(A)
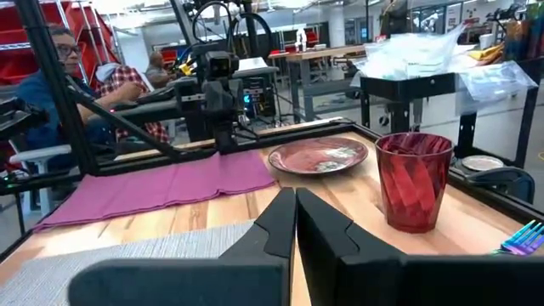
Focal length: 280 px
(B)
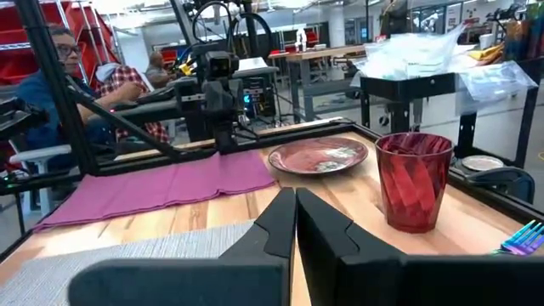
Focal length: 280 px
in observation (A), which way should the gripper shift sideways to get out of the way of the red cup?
Left.
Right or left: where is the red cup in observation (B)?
Right.
